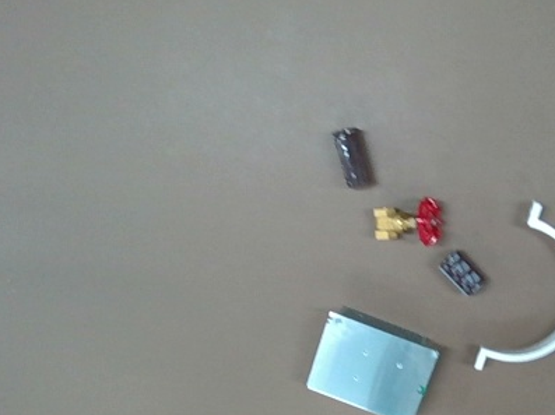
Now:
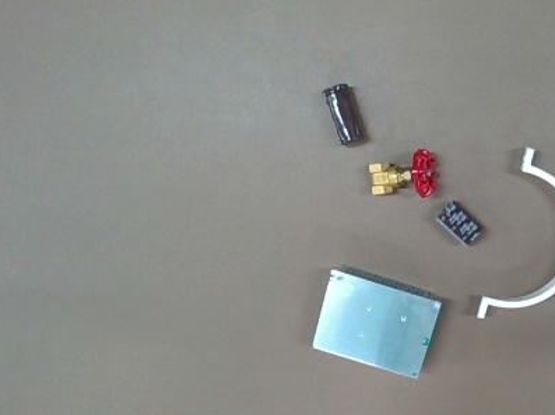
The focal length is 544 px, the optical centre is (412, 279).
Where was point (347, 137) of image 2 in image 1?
[354, 181]
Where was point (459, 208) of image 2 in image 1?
[462, 259]
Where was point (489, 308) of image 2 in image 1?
[487, 360]
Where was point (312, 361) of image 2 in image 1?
[305, 400]
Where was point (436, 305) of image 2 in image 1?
[434, 354]
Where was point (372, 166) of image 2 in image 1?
[377, 211]
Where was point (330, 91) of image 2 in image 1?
[340, 134]
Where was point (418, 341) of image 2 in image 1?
[413, 389]
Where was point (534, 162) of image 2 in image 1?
[541, 217]
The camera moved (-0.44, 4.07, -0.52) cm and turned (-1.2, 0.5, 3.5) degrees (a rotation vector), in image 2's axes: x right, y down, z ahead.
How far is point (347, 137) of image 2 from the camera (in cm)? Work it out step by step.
Same point in image 1: (354, 181)
Lens distortion: small
With the camera's turn undone = (354, 181) rotated by (1.2, -0.5, -3.5) degrees = (343, 173)
Parallax in y = 173 - 137 = 36 px
Pixels from centre = 173 - 279 = -106 px
Depth = (focal length * move down - pixels from centre * move ahead) / parallax = (544 * 4.07 - (-106) * (-0.52)) / 36 = (2214.08 - 55.12) / 36 = 2158.96 / 36 = 60.0 cm
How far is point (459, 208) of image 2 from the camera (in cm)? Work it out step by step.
Same point in image 1: (462, 259)
Lens distortion: small
With the camera's turn undone = (462, 259) rotated by (1.2, -0.5, -3.5) degrees = (456, 245)
Parallax in y = 245 - 208 = 37 px
Pixels from centre = 245 - 279 = -34 px
Depth = (focal length * move down - pixels from centre * move ahead) / parallax = (544 * 4.07 - (-34) * (-0.52)) / 37 = (2214.08 - 17.68) / 37 = 2196.4 / 37 = 59.4 cm
